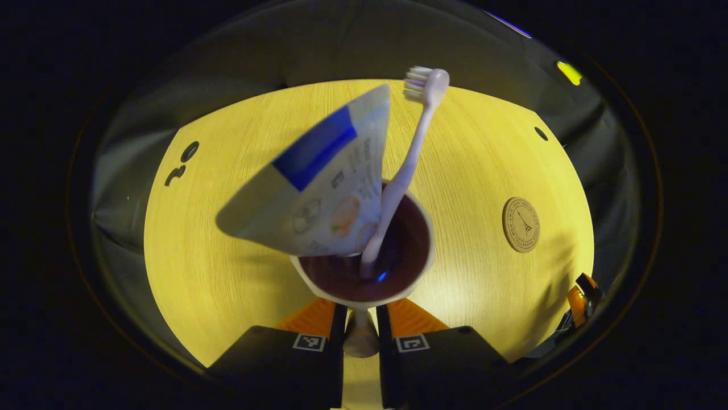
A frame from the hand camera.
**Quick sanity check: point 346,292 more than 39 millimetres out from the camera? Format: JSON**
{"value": true}

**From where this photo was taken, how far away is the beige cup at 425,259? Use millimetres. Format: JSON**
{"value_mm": 91}

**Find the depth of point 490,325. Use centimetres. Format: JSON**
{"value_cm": 14.9}

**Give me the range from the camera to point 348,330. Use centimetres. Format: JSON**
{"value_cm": 8.1}

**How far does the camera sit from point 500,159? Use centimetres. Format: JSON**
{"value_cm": 23.1}

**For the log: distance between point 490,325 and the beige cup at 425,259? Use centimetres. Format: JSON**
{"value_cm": 21.0}

